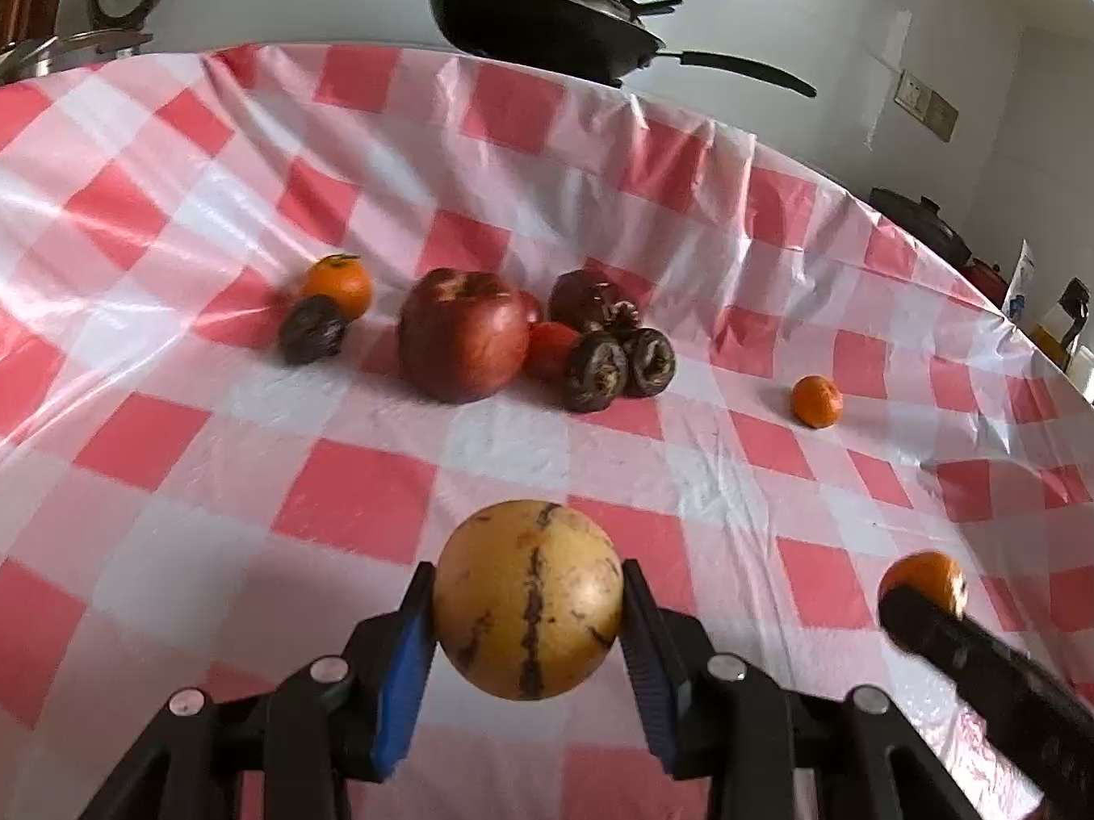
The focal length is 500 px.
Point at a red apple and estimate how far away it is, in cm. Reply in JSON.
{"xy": [463, 333], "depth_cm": 21.9}
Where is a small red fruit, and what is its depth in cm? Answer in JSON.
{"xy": [553, 347], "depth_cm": 27.0}
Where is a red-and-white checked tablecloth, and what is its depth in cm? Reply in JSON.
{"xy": [168, 437], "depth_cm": 18.1}
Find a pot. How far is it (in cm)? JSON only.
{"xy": [928, 219], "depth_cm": 54.9}
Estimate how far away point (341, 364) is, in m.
0.250
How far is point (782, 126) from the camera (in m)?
0.733
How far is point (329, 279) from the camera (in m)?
0.255
